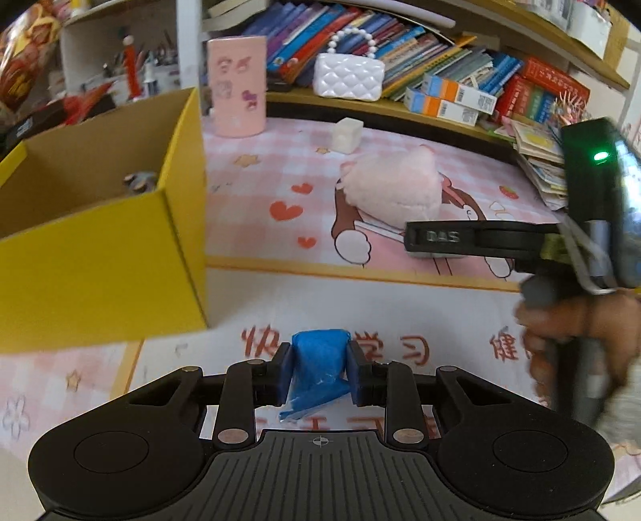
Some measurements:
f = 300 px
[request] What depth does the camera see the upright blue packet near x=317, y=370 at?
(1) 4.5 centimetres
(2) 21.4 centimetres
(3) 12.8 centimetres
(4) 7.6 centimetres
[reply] 3
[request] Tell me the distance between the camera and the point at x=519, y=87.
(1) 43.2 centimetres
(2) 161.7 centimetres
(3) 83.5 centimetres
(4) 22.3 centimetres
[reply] 1
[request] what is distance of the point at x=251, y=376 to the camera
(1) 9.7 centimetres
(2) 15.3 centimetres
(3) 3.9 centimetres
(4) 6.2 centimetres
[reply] 1
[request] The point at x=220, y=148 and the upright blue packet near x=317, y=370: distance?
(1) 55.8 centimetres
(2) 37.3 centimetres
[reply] 2
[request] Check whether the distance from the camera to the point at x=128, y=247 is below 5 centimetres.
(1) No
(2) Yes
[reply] 1
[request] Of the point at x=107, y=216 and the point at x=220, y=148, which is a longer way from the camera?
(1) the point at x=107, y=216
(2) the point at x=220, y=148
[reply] 2
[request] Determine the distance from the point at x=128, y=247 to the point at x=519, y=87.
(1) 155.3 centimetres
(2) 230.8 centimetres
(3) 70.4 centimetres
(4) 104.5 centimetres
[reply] 3
